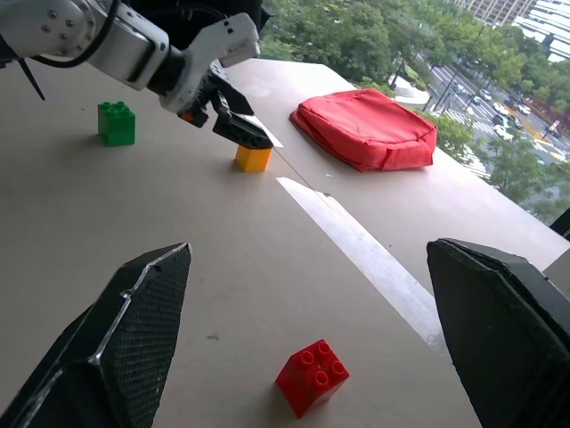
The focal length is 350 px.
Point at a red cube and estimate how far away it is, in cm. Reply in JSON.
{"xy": [312, 377], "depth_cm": 22.4}
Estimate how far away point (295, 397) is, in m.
0.235
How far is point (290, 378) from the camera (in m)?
0.236
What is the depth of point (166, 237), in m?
0.324
